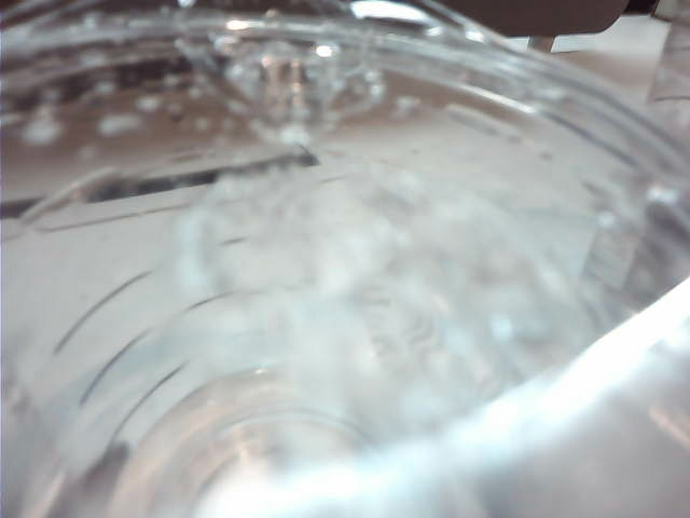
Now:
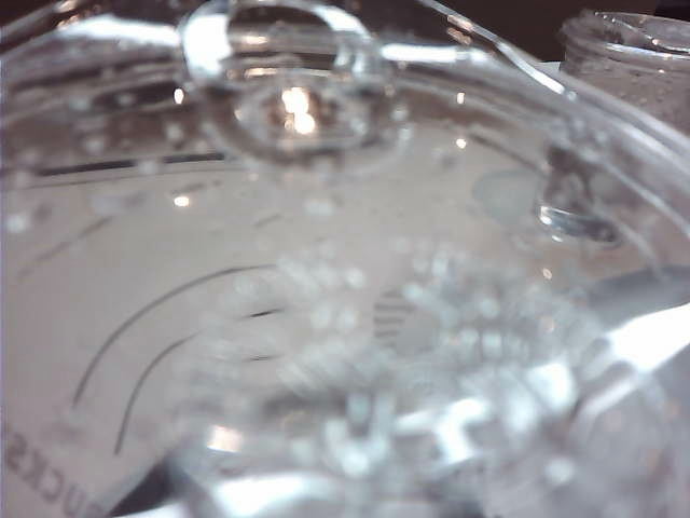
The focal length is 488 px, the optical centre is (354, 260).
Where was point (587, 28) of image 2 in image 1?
out of view
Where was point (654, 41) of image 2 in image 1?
out of view
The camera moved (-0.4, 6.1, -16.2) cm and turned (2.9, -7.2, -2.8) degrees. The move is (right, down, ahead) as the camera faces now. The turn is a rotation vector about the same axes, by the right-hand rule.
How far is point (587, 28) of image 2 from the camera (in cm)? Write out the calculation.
Same point in image 1: out of view, so can't triangulate
Depth by eye ≈ 27.3 cm
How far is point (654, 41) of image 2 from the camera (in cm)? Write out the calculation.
Same point in image 1: out of view, so can't triangulate
Depth by eye ≈ 26.0 cm
